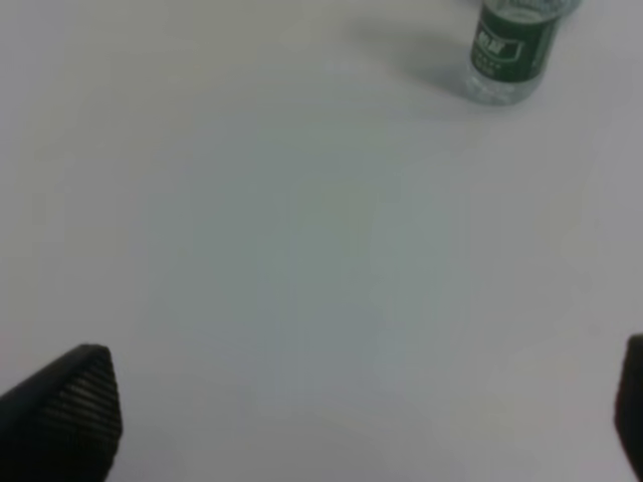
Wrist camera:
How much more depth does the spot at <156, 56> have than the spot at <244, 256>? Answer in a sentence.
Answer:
It's 0.127 metres farther away.
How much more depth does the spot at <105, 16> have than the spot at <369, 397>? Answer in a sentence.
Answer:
It's 0.222 metres farther away.
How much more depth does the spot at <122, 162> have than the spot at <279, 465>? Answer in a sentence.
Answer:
It's 0.130 metres farther away.
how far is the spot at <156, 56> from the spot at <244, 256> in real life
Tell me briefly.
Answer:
Roughly 0.218 metres.
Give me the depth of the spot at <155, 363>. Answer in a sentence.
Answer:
It's 0.323 metres away.
